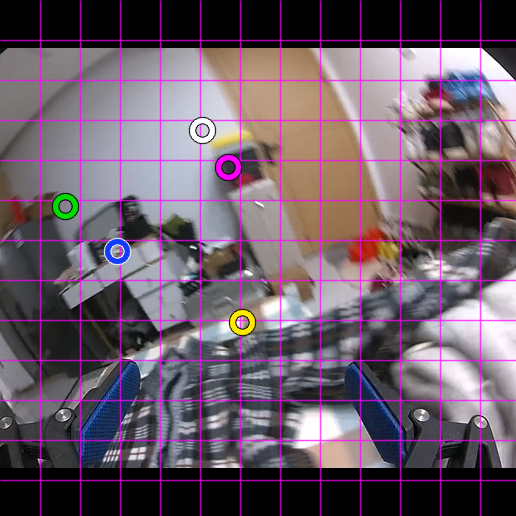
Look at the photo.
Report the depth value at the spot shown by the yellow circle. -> ~0.60 meters
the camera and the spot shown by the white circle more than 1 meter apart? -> Yep
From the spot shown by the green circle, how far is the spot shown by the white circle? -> ~1.33 meters
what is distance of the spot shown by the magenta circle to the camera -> ~1.46 meters
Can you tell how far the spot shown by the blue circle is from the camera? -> ~1.44 meters
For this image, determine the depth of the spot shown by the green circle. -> ~1.61 meters
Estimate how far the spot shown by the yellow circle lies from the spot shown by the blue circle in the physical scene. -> ~1.25 meters
